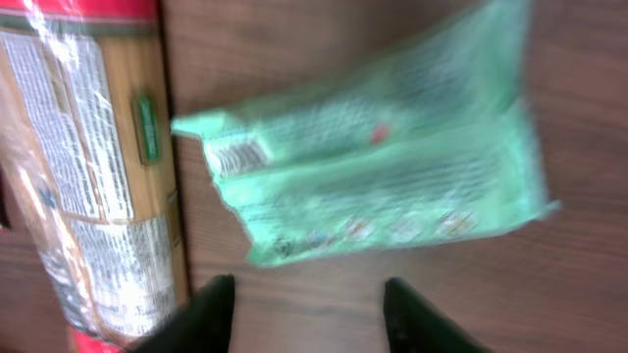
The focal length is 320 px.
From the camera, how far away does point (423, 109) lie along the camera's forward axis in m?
0.110

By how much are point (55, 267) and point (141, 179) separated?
8.9 centimetres

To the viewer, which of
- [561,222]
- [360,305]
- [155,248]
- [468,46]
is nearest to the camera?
[468,46]

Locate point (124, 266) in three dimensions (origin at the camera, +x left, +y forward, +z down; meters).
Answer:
(0.091, 0.154, 0.044)

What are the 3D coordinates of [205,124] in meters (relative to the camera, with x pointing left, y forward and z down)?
(0.045, 0.135, -0.022)

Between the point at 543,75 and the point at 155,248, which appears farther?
the point at 155,248

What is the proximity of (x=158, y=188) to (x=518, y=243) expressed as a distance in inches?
6.46

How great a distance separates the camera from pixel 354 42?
117 mm

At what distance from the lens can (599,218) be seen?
128 mm

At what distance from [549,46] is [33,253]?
0.312 meters

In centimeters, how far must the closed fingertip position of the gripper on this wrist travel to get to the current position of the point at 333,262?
7.4

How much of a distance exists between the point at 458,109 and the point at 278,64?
7.0 cm

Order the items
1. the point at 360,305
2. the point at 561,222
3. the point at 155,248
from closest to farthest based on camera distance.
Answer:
the point at 561,222 → the point at 155,248 → the point at 360,305

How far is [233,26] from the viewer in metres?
0.124

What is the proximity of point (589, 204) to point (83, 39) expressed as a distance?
7.76 inches

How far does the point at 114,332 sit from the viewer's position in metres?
0.182

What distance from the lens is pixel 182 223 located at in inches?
6.95

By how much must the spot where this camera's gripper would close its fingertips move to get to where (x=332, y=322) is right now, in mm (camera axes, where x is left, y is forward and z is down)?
(-13, 94, 53)

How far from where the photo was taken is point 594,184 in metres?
0.123

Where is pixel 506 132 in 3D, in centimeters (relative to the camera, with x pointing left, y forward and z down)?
(-6.9, 11.1, -1.5)

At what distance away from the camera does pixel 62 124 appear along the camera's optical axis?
11.8 cm

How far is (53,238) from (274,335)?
0.446 feet

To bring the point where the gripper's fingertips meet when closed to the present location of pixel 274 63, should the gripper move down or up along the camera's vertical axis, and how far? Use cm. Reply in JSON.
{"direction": "up", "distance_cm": 7.9}

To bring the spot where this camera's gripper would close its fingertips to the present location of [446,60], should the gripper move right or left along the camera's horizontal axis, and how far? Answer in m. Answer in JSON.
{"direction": "right", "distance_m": 0.048}

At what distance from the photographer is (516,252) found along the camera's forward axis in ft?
0.469

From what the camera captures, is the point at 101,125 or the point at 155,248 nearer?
the point at 101,125

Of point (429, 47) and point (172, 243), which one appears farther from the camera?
point (172, 243)
